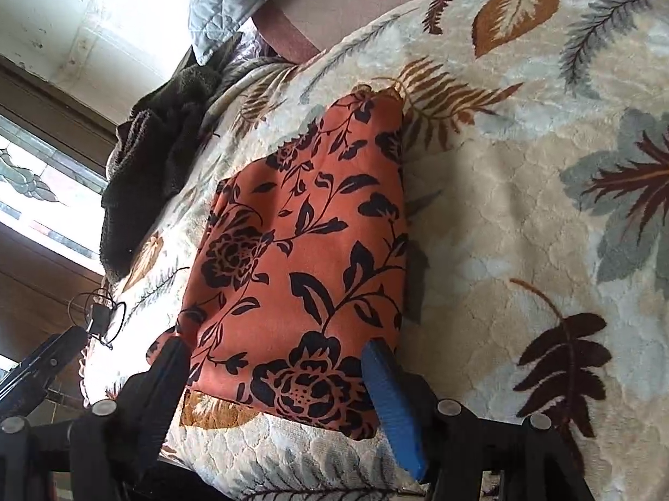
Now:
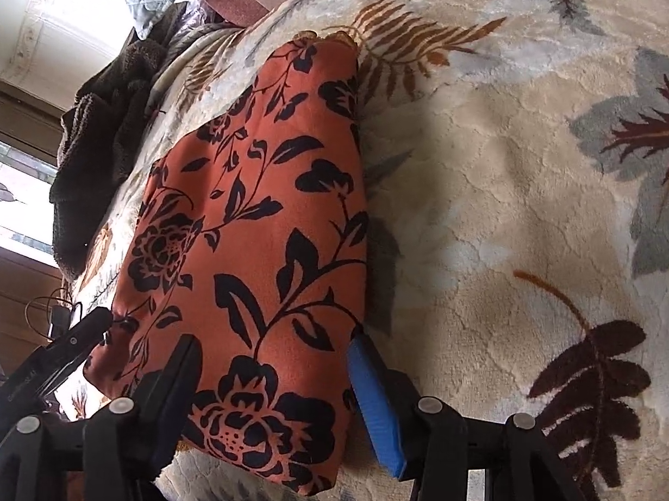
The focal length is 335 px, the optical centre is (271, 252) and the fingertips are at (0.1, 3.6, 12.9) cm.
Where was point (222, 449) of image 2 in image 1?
[291, 404]
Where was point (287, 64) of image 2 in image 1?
[349, 113]
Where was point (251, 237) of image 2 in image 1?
[322, 246]
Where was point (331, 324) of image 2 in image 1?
[382, 309]
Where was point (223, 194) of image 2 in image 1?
[291, 213]
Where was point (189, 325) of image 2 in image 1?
[266, 311]
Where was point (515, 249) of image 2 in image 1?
[511, 264]
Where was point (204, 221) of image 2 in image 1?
[275, 233]
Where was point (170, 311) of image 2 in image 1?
[247, 301]
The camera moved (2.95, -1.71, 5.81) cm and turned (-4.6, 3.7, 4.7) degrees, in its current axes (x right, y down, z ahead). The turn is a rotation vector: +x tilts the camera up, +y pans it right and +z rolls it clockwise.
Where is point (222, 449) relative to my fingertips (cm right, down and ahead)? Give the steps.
Same point in image 1: (291, 404)
Lens distortion: too large to triangulate
Estimated depth ≈ 13.7 cm
Right of the camera ≈ -2.3 cm
Down from the camera ≈ 9.3 cm
From the fingertips = (right, down, depth) − fingertips = (-2.3, 9.3, 13.7) − (0.1, 3.6, 12.9) = (-2.4, 5.7, 0.8) cm
Would closing now pinch that exact spot? no
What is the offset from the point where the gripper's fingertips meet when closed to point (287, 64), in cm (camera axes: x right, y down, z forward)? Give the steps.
Same point in image 1: (349, 113)
Lens distortion: too large to triangulate
Estimated depth ≈ 21.2 cm
Right of the camera ≈ 1.2 cm
Down from the camera ≈ -13.5 cm
From the fingertips = (right, down, depth) − fingertips = (1.2, -13.5, 21.2) − (0.1, 3.6, 12.9) = (1.1, -17.1, 8.3) cm
Would closing now pinch that exact spot? no
